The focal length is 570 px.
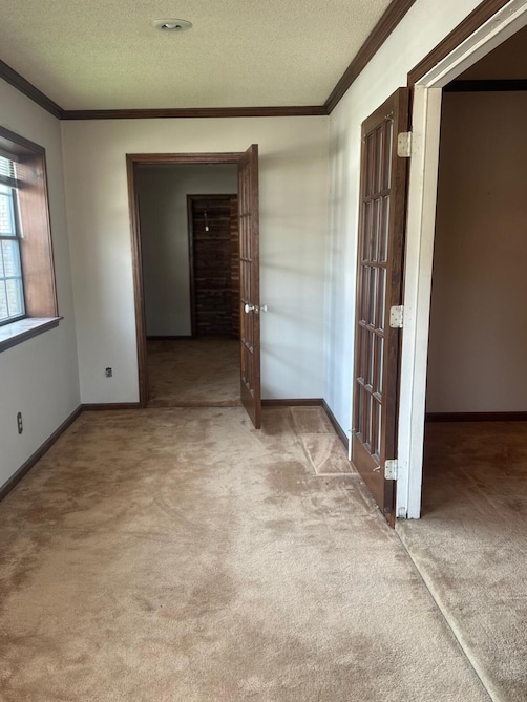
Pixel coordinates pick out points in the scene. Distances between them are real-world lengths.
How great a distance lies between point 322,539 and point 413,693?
98 cm

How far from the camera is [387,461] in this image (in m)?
2.90

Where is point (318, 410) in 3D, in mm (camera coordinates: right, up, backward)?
(472, -520, -4945)

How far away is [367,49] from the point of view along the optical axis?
324cm

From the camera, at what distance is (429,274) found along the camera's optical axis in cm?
275

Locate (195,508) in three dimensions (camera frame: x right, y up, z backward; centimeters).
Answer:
(-37, -86, -307)

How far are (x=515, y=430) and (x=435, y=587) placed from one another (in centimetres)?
237

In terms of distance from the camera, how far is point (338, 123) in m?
4.35

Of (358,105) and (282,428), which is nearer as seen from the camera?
(358,105)

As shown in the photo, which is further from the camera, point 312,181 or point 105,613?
point 312,181

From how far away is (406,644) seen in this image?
2013 mm

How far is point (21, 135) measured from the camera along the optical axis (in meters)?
3.69

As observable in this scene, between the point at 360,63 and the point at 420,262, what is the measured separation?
4.80 ft

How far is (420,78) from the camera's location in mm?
2549

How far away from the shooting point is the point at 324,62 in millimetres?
3557

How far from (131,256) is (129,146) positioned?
873mm

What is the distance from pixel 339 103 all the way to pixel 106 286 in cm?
232

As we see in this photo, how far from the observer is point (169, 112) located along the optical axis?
4.58 meters

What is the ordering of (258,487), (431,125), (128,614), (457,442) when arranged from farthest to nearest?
(457,442) > (258,487) > (431,125) > (128,614)

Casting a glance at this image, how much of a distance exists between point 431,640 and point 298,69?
328 cm

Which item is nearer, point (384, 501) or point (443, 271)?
point (384, 501)

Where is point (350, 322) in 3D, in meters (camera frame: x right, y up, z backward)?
(0.59, 0.19, -3.96)

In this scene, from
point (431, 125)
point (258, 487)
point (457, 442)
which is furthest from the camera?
point (457, 442)
